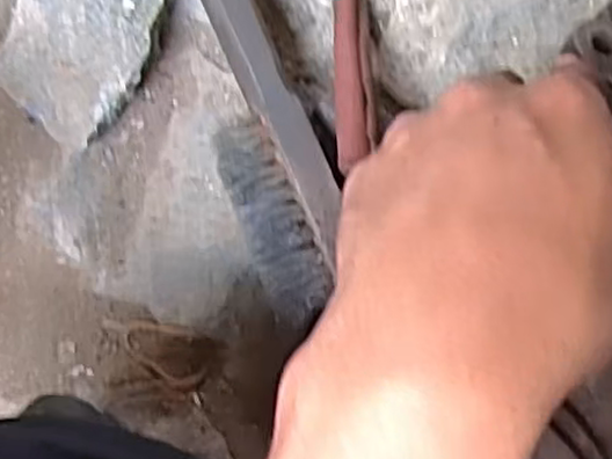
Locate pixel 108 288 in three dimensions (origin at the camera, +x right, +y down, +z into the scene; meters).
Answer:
(-0.104, 0.030, 0.428)

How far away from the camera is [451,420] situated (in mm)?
181

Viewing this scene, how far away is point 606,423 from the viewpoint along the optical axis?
26.0cm

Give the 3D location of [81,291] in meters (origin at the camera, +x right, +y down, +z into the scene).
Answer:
(-0.118, 0.032, 0.429)

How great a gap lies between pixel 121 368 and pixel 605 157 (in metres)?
0.284

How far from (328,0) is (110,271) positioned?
17.9 cm

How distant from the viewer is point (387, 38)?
0.422 meters

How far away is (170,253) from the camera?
423 mm

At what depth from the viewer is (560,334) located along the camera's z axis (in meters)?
0.194

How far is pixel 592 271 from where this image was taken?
204mm

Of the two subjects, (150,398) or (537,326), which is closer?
(537,326)

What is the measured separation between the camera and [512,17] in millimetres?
416

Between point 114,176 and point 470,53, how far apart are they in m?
0.192

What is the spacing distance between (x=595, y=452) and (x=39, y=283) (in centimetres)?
28.8

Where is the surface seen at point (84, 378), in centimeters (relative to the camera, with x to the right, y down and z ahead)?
(-11.6, 7.7, 42.8)

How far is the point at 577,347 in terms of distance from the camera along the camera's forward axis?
196 millimetres

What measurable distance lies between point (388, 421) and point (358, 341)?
0.067 ft

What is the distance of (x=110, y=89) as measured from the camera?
1.303 ft

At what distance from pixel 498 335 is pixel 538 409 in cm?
1.7
